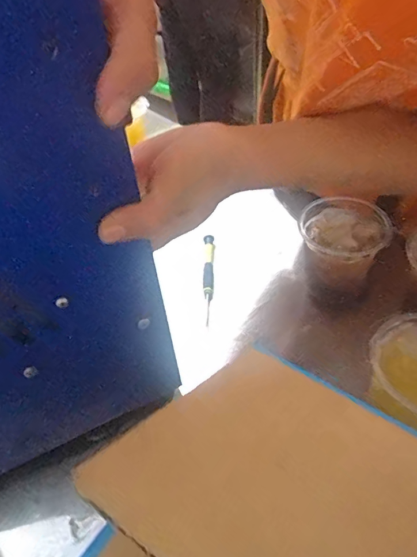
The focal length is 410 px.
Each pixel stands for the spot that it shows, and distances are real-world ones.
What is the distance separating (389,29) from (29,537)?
17.08 inches

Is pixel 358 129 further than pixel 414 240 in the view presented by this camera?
No

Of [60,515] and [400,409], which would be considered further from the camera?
[60,515]

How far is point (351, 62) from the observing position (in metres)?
0.249

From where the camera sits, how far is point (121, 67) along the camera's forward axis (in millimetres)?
176

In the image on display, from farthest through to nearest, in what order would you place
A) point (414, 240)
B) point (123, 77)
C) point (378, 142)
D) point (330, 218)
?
point (330, 218) → point (414, 240) → point (378, 142) → point (123, 77)

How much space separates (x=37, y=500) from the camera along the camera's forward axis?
34.9cm

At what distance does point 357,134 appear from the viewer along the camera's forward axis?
0.292m

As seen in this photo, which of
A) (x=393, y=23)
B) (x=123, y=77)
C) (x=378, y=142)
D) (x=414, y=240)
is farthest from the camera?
(x=414, y=240)

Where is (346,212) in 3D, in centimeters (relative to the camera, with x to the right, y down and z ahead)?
(14.6, -7.0, 43.2)

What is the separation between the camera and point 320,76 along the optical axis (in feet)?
0.891

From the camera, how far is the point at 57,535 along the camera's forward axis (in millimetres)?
327

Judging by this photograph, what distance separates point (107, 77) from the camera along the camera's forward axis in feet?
0.578

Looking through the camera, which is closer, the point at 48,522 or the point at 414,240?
the point at 48,522

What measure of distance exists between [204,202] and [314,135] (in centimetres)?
9.8

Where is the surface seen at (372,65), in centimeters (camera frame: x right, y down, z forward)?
(9.8, -12.7, 24.3)

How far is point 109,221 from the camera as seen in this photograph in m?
0.226

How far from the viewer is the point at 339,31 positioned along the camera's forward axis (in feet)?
0.800

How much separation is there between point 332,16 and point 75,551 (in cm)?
41.6

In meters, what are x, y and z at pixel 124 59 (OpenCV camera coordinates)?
(-0.036, -0.094, 0.175)

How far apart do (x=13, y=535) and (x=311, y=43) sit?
43.6cm

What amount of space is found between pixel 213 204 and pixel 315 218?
0.669ft

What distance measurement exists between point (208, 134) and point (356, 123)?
0.107 meters
